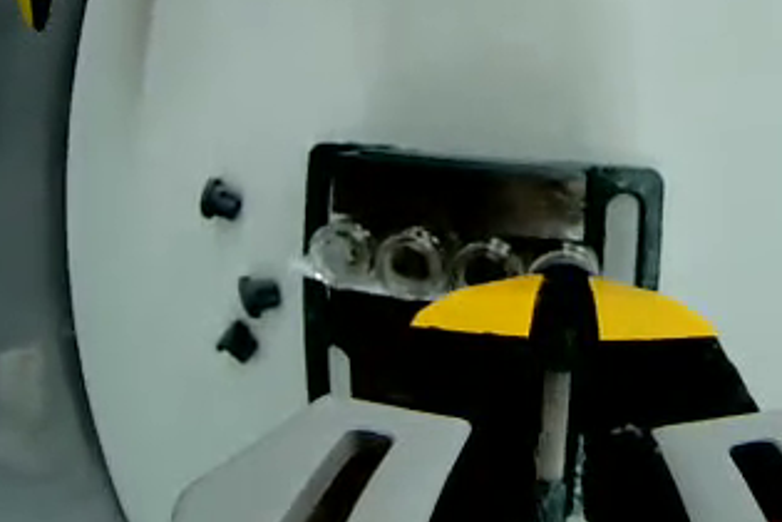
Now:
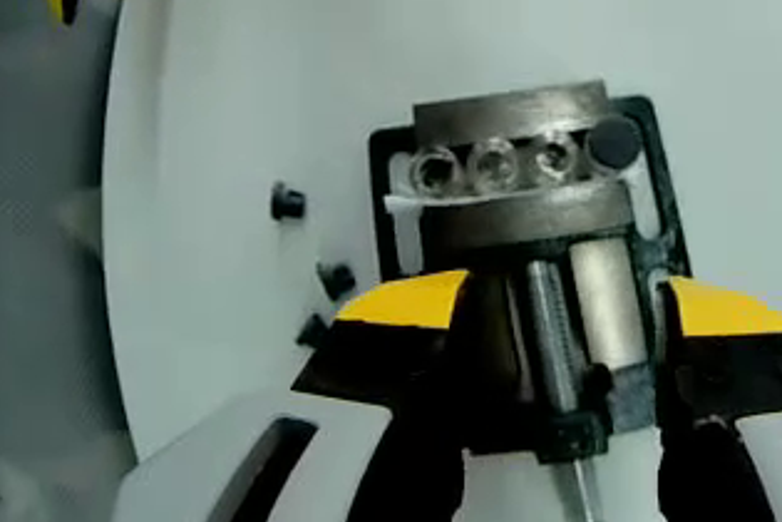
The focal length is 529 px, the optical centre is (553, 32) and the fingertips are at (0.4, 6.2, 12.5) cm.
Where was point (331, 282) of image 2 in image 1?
[252, 297]
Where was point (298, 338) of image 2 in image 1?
[218, 345]
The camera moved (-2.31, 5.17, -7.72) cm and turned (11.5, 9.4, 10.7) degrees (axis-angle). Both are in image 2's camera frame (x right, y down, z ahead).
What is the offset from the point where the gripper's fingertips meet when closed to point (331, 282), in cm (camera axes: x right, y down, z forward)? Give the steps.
Match in image 1: (252, 297)
Lens distortion: too large to triangulate
Depth: about 20.0 cm
Right of the camera: about -9.8 cm
Down from the camera: about 11.0 cm
From the fingertips = (right, down, depth) - fingertips = (-9.8, 11.0, 20.0) - (0.4, 6.2, 12.5) = (-10.2, 4.8, 7.5) cm
Between the fingers? no
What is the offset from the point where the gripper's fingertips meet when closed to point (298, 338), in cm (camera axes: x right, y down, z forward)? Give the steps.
Match in image 1: (218, 345)
Lens distortion: too large to triangulate
Depth: about 18.8 cm
Right of the camera: about -11.4 cm
Down from the camera: about 13.7 cm
From the fingertips = (right, down, depth) - fingertips = (-11.4, 13.7, 18.8) - (0.4, 6.2, 12.5) = (-11.8, 7.5, 6.3) cm
Between the fingers? no
